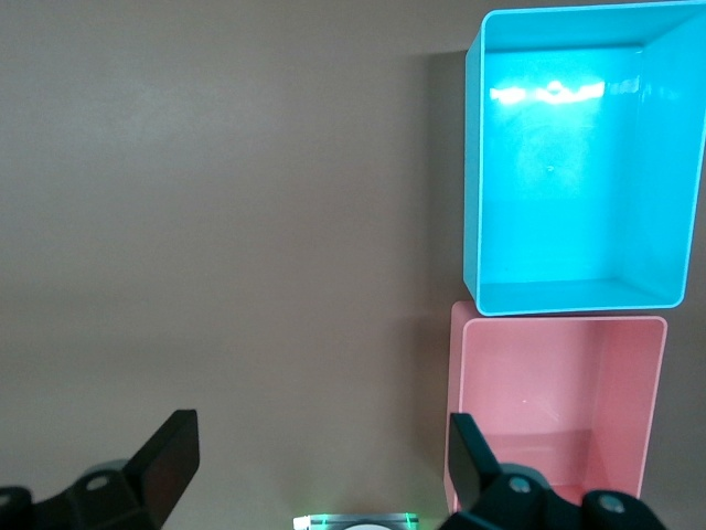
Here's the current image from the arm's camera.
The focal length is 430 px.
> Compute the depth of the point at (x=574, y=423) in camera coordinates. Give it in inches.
It's about 23.2 inches away.
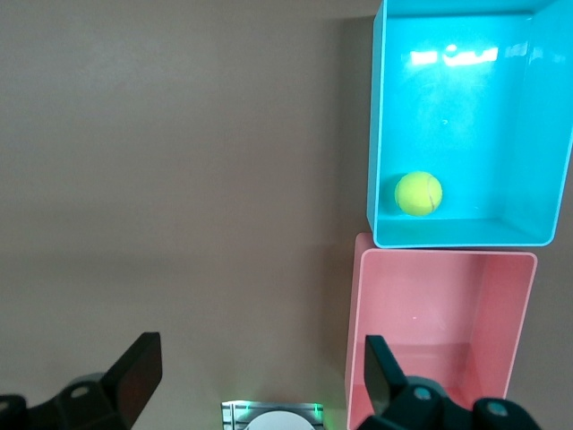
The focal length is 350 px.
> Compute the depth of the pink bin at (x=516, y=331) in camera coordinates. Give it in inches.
It's about 18.7 inches away.
